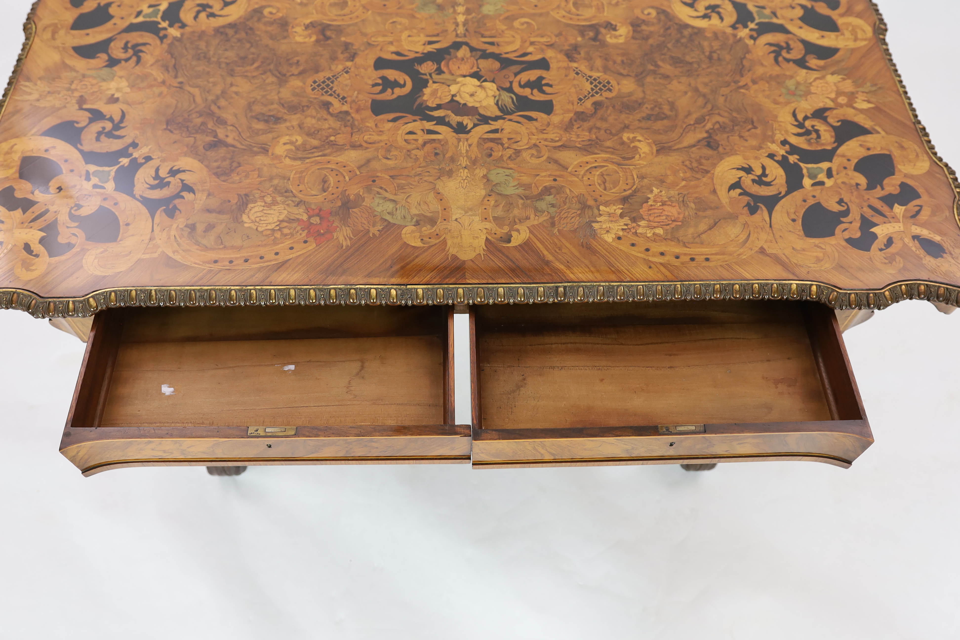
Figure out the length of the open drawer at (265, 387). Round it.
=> Around 47 cm
